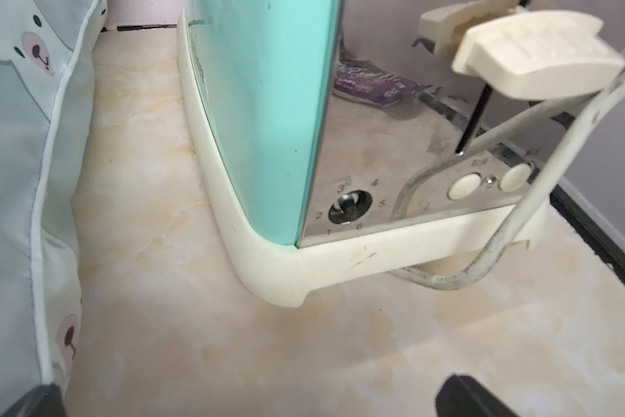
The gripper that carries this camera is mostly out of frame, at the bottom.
Q1. To center the gripper's aim on the toaster at [252, 50], which vertical direction in the camera picture?
A1. up

Q2. For this image, determine the depth of the toaster at [252, 50]. I need it in centimetres. Leave out the unit.
A2. 13.6

